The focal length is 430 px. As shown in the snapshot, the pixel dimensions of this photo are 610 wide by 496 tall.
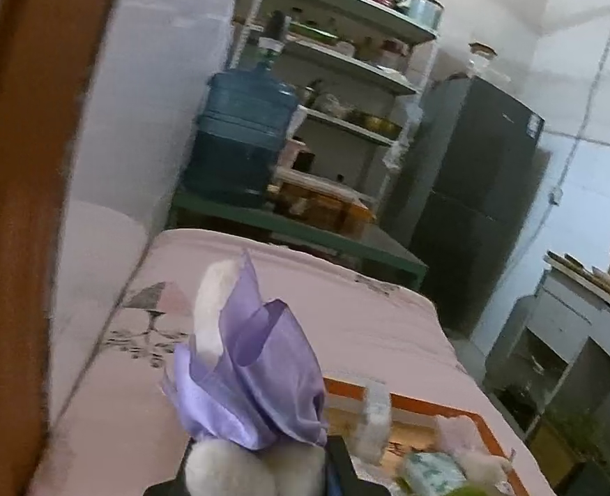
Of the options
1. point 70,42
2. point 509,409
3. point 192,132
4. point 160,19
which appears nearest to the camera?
point 70,42

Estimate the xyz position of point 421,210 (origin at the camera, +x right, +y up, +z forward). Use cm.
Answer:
(62.9, 21.9, 227.0)

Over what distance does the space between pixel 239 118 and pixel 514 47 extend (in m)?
2.434

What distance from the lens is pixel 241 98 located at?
1146mm

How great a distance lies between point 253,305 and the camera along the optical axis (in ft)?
0.309

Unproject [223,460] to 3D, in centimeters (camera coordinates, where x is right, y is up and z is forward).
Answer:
(-1.7, -4.3, 7.9)

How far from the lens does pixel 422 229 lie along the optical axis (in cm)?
229.3

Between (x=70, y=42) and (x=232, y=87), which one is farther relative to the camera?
(x=232, y=87)

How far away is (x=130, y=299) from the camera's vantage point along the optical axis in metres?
0.480

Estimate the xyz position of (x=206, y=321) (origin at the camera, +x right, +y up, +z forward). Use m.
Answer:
(-0.021, -0.016, 0.090)

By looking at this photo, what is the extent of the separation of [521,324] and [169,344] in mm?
1668

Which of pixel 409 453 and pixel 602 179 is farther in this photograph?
pixel 602 179

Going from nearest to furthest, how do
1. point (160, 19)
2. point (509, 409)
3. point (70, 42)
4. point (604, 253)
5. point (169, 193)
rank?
point (70, 42)
point (160, 19)
point (169, 193)
point (509, 409)
point (604, 253)

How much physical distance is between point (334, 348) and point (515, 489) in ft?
0.930

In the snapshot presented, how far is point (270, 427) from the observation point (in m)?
0.085

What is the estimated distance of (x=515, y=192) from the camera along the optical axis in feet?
7.711

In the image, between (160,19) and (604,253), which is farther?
(604,253)

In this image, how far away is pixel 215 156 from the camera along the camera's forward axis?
1203 mm

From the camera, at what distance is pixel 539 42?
2.536 metres

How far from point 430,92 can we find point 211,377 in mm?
2711

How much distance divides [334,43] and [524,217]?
1.519 meters

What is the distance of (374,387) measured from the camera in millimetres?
352

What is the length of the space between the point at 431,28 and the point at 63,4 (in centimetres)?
245.6
